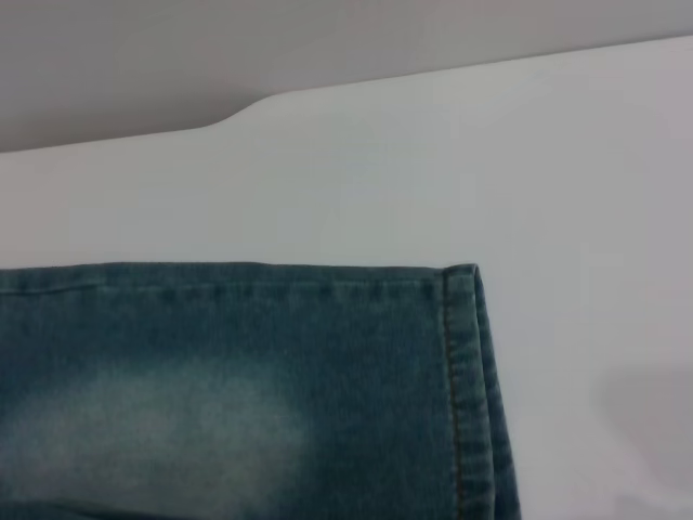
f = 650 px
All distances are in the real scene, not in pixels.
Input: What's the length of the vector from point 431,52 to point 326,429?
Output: 26.1 cm
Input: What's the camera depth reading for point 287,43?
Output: 43.4 cm
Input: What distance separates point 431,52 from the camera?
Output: 44.1 cm
